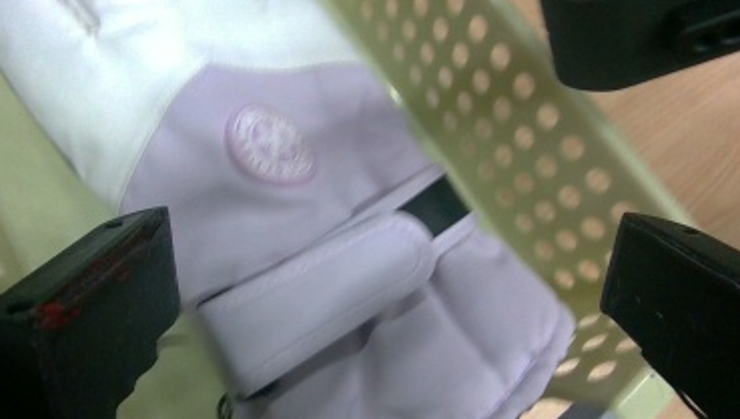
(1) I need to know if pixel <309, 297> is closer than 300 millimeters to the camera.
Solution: yes
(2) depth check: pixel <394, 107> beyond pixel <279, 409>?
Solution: yes
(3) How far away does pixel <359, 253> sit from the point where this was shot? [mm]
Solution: about 126 millimeters
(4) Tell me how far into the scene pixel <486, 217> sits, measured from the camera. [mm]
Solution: about 221 millimeters
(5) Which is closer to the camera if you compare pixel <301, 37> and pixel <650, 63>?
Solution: pixel <650, 63>
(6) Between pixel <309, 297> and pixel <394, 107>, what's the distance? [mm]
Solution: about 79 millimeters
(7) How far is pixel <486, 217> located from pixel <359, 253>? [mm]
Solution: about 114 millimeters
